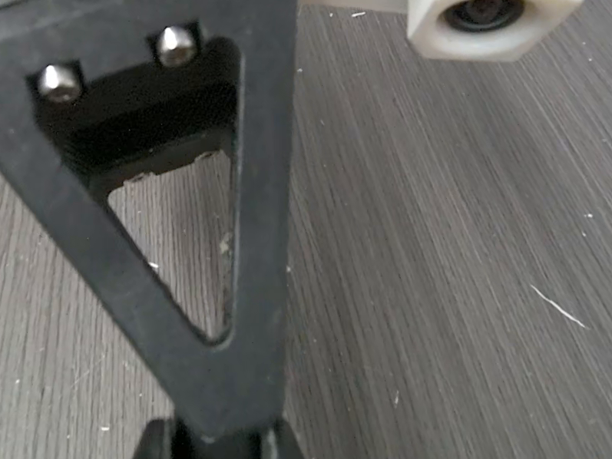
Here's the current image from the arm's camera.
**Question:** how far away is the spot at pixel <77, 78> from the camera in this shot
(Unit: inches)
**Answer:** Estimated at 3 in.

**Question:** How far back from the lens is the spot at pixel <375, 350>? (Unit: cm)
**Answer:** I'd say 22 cm.

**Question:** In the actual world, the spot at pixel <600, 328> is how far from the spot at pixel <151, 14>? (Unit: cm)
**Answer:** roughly 23 cm

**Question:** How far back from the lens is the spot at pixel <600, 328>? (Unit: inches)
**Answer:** About 10 in from the camera.

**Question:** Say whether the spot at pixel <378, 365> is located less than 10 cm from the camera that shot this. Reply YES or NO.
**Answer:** NO

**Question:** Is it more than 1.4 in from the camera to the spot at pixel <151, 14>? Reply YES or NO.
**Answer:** YES

